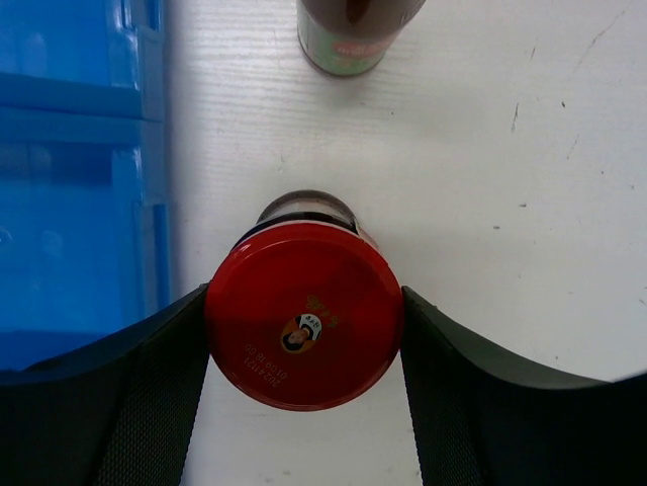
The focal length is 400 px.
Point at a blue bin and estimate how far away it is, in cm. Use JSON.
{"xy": [84, 194], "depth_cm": 24.3}
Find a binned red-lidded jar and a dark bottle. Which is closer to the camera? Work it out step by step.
Binned red-lidded jar: at (304, 304), depth ≈ 12.5 cm
Dark bottle: at (347, 35), depth ≈ 15.2 cm
Compare the depths: 12.5 < 15.2
Answer: binned red-lidded jar
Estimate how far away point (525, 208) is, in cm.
25.7
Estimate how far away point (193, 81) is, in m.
0.233
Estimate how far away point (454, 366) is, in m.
0.081
